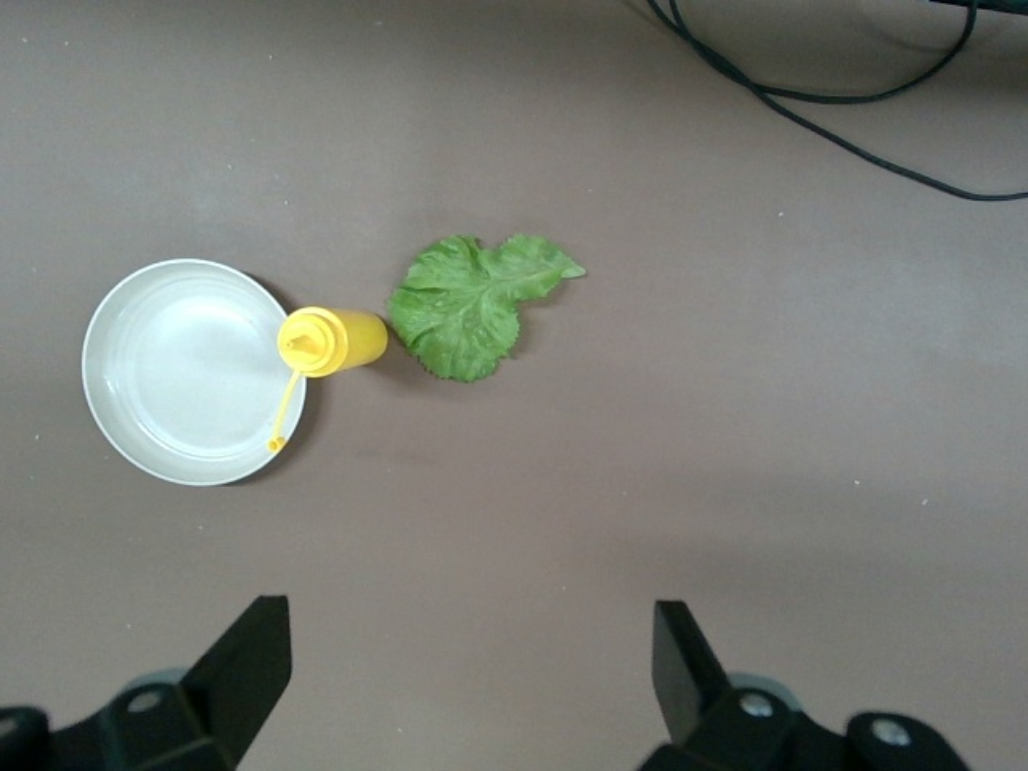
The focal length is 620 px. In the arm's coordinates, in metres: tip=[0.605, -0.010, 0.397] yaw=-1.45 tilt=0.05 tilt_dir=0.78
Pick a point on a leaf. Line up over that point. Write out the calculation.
Leaf: at (461, 289)
Spot straight below the gripper: (515, 419)
Gap right in the image ≈ -0.044 m
Gap up in the image ≈ 0.115 m
Image right, in the arm's axes = (cos(yaw), sin(yaw)) = (cos(-1.45), sin(-1.45)) = (0.121, -0.993)
Image up, in the arm's axes = (-sin(yaw), cos(yaw)) = (0.993, 0.121)
Move = gap right × image right + gap up × image up = -0.044 × (0.121, -0.993) + 0.115 × (0.993, 0.121) = (0.109, 0.058) m
New position = tip + move = (0.605, -0.010) + (0.109, 0.058) = (0.714, 0.048) m
Length of the move = √(0.109² + 0.058²) = 0.123 m
Lined up before the move (within 0.02 m)? 0.123 ≥ 0.02, so no
